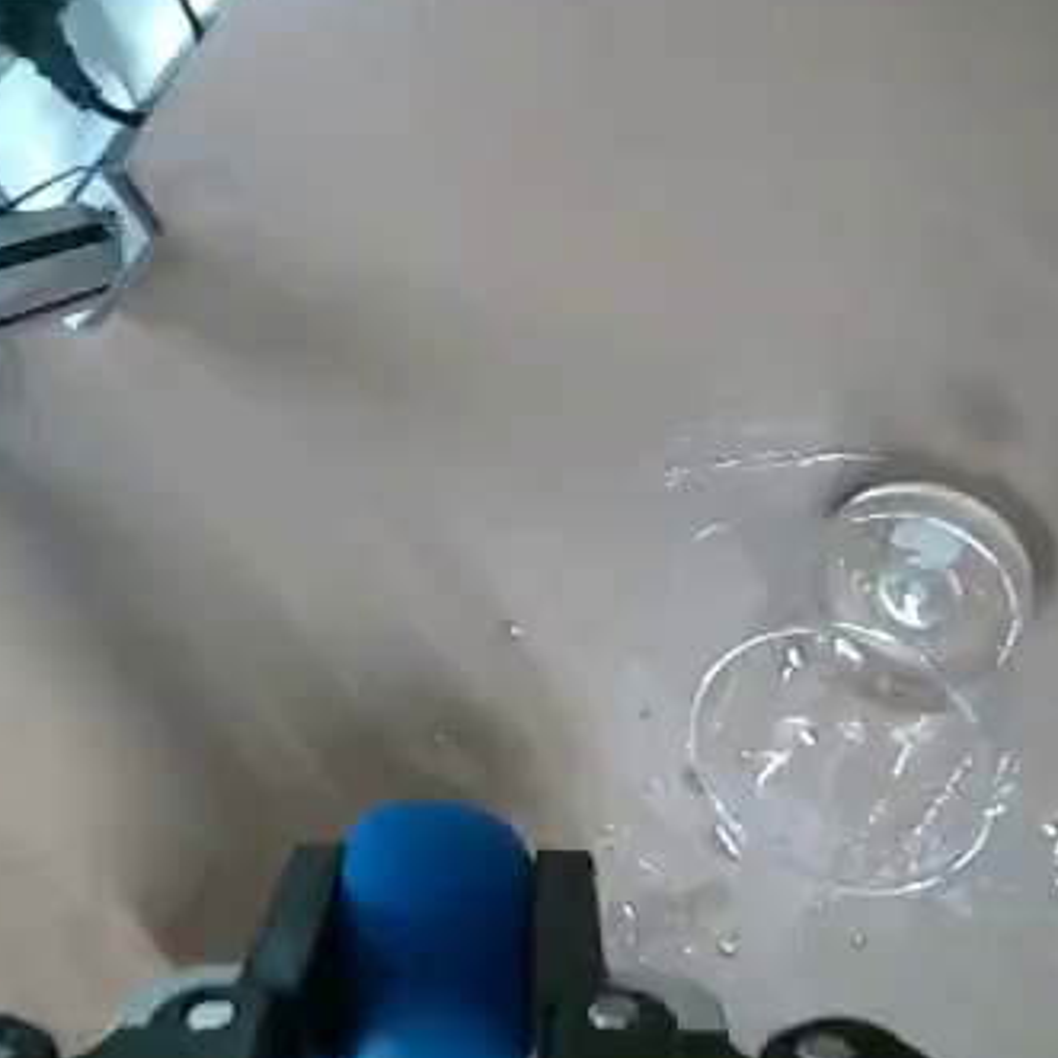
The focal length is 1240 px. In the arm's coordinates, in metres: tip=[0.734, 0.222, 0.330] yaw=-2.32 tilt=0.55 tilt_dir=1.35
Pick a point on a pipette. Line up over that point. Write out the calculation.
Pipette: pixel (433, 934)
Spot straight below the gripper: (937, 312)
Offset right in the picture ~ 0.010 m, after correcting for the viewing angle (in raw pixels, the point is left of the landing spot)
Offset up in the picture ~ 0.014 m, after correcting for the viewing angle (in raw pixels, the point is below the landing spot)
Picture right, in the arm's axes = (cos(yaw), sin(yaw)) = (cos(-2.32), sin(-2.32)) = (-0.681, -0.732)
Picture up, in the arm's axes = (-sin(yaw), cos(yaw)) = (0.732, -0.681)
Move = offset right * picture right + offset up * picture up = 0.010 * (-0.681, -0.732) + 0.014 * (0.732, -0.681) = (0.003, -0.017) m
Goal = tip + move = (0.734, 0.222) + (0.003, -0.017) = (0.737, 0.205) m
Length of the move = sqrt(0.003**2 + (-0.017)**2) = 0.017 m
Already lined up (within 0.02 m)? 0.017 < 0.02, so yes
